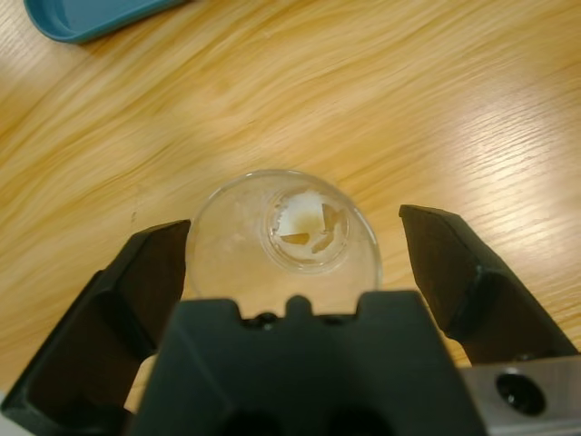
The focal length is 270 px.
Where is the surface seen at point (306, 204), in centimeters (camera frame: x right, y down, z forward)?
(0.6, -2.0, 17.4)

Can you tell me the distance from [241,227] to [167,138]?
7.6 centimetres

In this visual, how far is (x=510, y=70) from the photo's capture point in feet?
0.446

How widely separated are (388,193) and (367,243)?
0.034 metres

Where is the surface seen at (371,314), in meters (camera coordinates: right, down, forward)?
(0.015, 0.015, 0.053)

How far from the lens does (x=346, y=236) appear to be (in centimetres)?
17.5

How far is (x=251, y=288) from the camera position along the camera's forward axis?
0.197 meters

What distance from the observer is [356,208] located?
17.0cm

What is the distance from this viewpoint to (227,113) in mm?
168

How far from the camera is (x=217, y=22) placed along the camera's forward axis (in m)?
0.155

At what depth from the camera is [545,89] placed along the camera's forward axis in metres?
0.135

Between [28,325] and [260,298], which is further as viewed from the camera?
[28,325]

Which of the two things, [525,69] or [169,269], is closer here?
[169,269]

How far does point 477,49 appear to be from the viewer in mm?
136

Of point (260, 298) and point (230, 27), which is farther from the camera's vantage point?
point (260, 298)

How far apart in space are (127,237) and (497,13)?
268 millimetres

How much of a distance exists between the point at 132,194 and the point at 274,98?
0.123 m

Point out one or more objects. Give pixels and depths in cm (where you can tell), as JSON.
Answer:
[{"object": "little brownish coffee", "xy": [309, 227], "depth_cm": 17.7}, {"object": "small clear glass", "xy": [237, 246]}]
